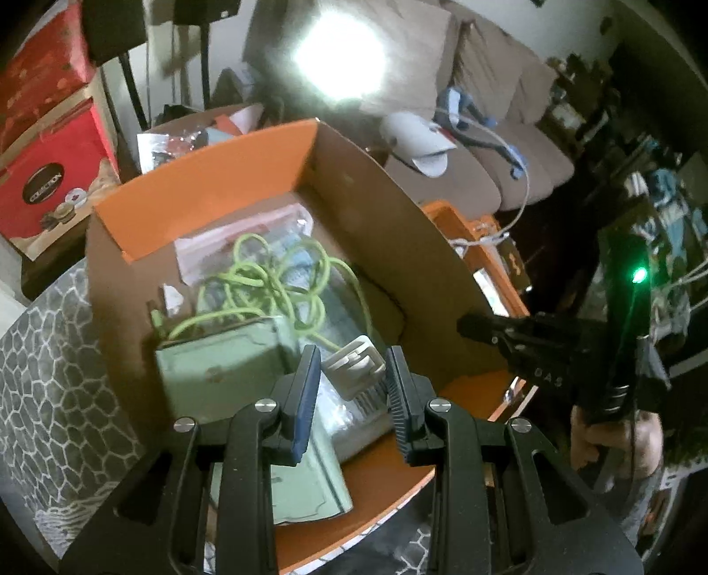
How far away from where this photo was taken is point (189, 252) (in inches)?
9.44

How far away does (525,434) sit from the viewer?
0.198ft

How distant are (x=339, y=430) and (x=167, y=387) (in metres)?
0.137

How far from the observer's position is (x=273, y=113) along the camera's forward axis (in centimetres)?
58.0

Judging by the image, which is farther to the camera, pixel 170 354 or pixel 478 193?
pixel 478 193

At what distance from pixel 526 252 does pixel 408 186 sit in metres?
1.070

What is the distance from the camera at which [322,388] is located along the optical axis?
0.209 m

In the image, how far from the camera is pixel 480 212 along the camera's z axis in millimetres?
776

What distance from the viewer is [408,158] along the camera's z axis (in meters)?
0.657

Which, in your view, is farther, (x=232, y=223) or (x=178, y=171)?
(x=232, y=223)

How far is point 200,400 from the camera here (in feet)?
0.394

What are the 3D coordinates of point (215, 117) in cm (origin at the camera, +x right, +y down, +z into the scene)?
(-35.0, -43.2, 53.9)

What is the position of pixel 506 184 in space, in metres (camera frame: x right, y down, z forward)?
(0.569, -0.373, 0.843)

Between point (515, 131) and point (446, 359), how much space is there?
153.3 cm

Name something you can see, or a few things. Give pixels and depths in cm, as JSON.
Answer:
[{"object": "cardboard box", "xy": [397, 248], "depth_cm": 25.8}]

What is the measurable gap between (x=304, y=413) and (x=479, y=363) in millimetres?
191

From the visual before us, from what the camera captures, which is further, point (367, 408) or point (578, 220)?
point (578, 220)

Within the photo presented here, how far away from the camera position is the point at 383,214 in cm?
25.4
